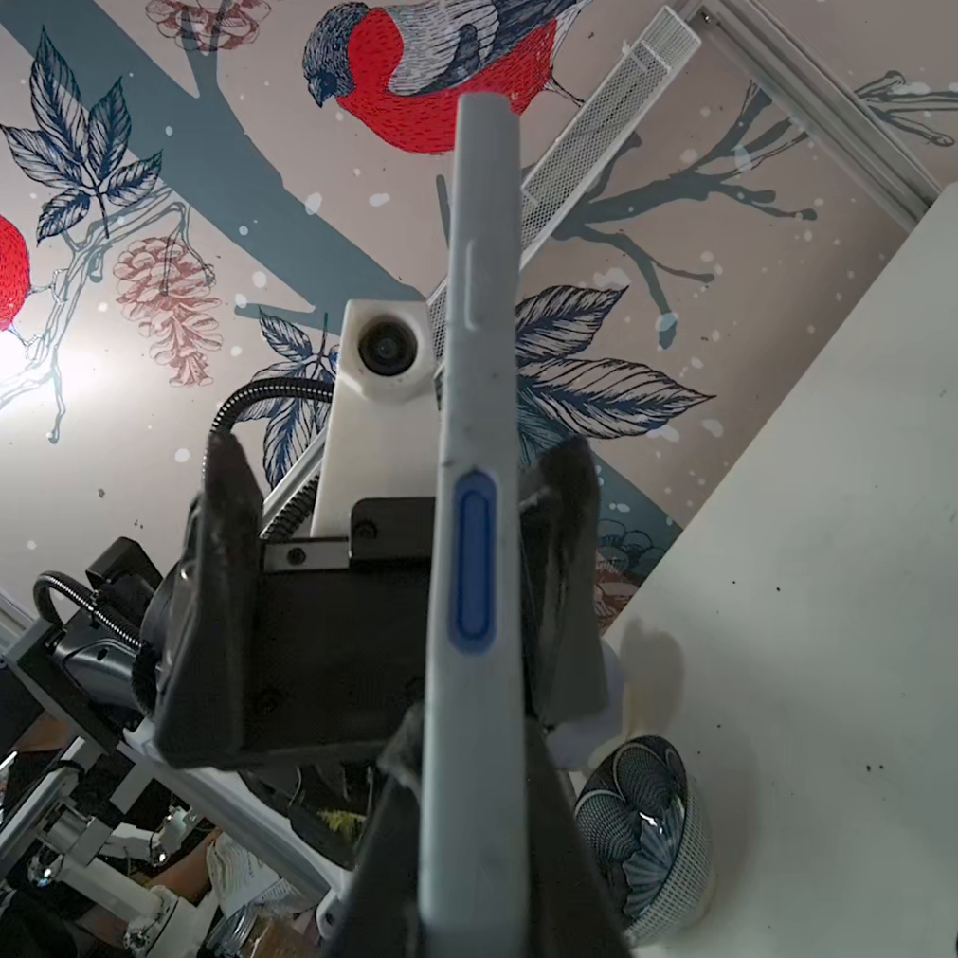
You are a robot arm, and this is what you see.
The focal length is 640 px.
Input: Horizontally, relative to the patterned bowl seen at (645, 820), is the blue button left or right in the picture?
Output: Left
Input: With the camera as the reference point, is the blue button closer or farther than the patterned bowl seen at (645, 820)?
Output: Closer
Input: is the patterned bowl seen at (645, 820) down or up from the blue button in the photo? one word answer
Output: Down
